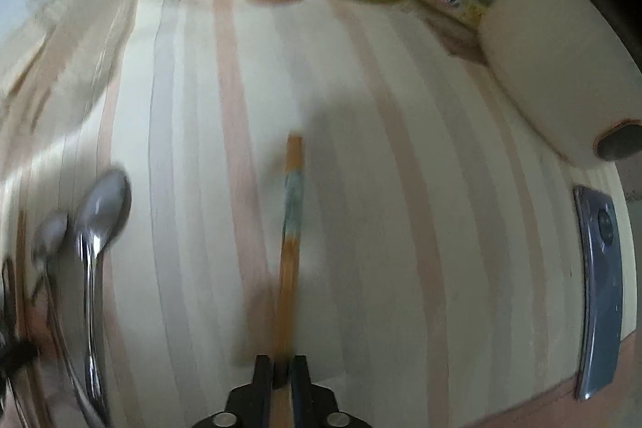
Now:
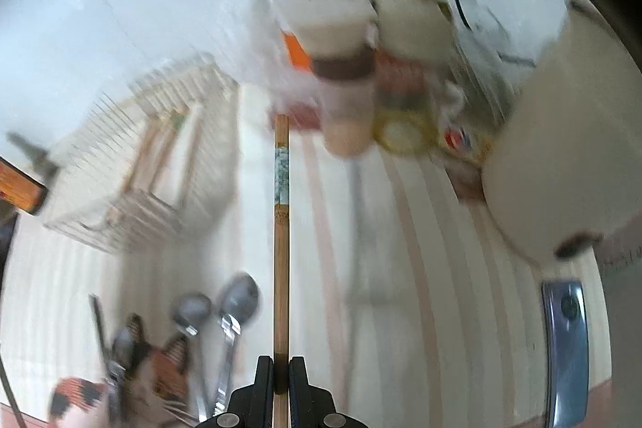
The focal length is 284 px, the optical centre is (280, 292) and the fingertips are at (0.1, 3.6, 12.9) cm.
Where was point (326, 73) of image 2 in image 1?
out of view
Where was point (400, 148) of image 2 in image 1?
out of view
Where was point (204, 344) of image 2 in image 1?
[61, 277]
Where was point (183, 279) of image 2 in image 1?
[50, 195]
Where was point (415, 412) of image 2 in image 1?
[405, 368]
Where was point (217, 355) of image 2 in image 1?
[76, 290]
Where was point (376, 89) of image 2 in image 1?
out of view
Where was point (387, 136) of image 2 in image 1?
out of view
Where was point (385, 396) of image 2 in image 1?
[349, 341]
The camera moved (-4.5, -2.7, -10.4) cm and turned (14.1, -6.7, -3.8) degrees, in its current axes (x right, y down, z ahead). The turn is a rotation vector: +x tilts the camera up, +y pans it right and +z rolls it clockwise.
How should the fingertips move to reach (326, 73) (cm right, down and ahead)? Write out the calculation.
Match in image 1: out of view, so can't triangulate
Estimated depth ≈ 16.6 cm
Right of the camera ≈ 3.5 cm
Down from the camera ≈ -16.7 cm
From the fingertips = (right, down, depth) − fingertips = (3.5, -16.7, 16.6) − (0.1, 3.6, 12.9) = (3.4, -20.3, 3.7) cm
Would closing now pinch that exact spot? no
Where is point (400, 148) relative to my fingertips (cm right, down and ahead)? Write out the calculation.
Match in image 1: out of view, so can't triangulate
Estimated depth ≈ 25.0 cm
Right of the camera ≈ 12.5 cm
Down from the camera ≈ -15.1 cm
From the fingertips = (right, down, depth) − fingertips = (12.5, -15.1, 25.0) − (0.1, 3.6, 12.9) = (12.4, -18.7, 12.1) cm
Would closing now pinch that exact spot? no
